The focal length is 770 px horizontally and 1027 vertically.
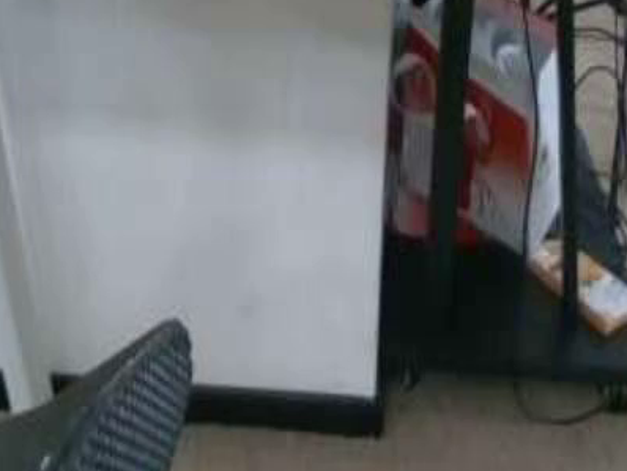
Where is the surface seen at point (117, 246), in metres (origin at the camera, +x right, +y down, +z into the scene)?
(-0.233, 0.012, 0.999)

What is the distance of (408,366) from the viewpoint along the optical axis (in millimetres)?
1098

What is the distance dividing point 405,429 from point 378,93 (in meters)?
0.384

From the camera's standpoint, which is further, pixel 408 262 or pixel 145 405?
pixel 408 262

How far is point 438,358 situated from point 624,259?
0.401m

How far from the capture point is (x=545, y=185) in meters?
1.083

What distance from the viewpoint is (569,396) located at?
1126 mm

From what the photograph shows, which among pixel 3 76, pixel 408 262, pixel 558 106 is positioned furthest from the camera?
pixel 408 262

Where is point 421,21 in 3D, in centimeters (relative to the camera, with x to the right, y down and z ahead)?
(16.6, -23.9, 114.8)

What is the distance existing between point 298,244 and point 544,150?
36.3cm

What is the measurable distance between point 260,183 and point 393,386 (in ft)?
1.128

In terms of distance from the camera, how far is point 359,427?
1065 mm

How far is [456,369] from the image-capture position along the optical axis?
1.084m

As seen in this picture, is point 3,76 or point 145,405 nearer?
point 145,405

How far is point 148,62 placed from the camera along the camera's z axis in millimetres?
900

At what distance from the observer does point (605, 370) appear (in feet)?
3.489

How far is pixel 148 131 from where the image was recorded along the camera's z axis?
0.933m

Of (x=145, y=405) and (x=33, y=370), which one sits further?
(x=33, y=370)

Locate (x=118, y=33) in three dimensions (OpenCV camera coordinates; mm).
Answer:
(-206, -164, 891)

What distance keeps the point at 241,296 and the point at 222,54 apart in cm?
24.4

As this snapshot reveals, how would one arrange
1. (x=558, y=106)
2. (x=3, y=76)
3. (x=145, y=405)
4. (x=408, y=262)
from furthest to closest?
(x=408, y=262), (x=558, y=106), (x=3, y=76), (x=145, y=405)

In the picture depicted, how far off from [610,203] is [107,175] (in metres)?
0.887

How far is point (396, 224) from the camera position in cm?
128.5
